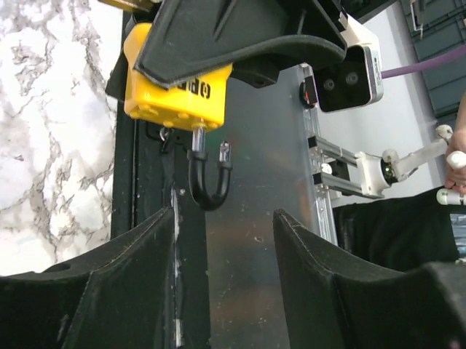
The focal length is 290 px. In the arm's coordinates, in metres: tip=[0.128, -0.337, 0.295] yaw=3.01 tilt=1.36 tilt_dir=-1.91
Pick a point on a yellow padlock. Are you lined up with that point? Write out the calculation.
Yellow padlock: at (193, 105)
Going straight down, the gripper lands at: (69, 260)
Error right in the picture ≈ -0.037 m (measured in the arm's xy plane; from this camera angle, the point appears right of the landing spot)
Error up in the picture ≈ 0.037 m
Picture right, in the arm's axes = (cos(yaw), sin(yaw)) = (cos(3.01), sin(3.01)) = (-0.991, 0.131)
Picture up, in the arm's axes = (-sin(yaw), cos(yaw)) = (-0.131, -0.991)
Move = error right × picture right + error up × picture up = -0.037 × (-0.991, 0.131) + 0.037 × (-0.131, -0.991) = (0.032, -0.042) m
Goal = tip + move = (0.128, -0.337) + (0.032, -0.042) = (0.160, -0.379) m
Length of the move = √(0.032² + (-0.042)²) = 0.053 m
Lined up (within 0.02 m)? 0.053 ≥ 0.02, so no
